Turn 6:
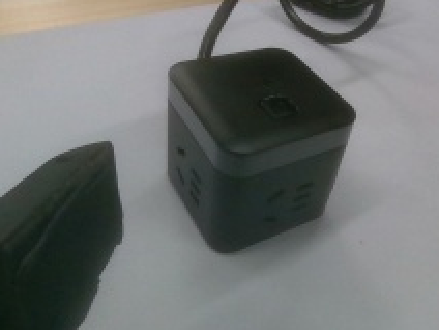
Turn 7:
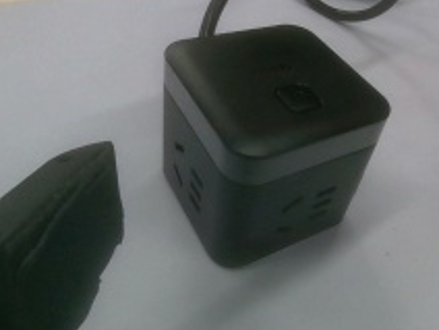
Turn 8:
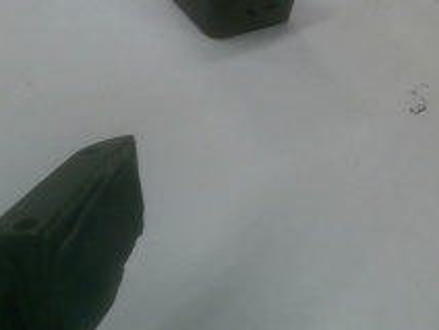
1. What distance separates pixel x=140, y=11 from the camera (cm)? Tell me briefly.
24.7 cm.
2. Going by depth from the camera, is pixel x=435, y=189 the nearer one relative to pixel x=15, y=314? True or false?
false
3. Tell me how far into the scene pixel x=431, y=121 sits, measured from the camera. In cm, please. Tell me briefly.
The camera is 22.4 cm from pixel x=431, y=121.
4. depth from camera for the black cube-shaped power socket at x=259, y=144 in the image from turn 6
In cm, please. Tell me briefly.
Maybe 15.3 cm.
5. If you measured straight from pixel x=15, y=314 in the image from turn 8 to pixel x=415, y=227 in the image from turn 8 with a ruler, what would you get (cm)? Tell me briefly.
They're about 15.7 cm apart.
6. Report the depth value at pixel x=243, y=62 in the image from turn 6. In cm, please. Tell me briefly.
Depth: 18.6 cm.
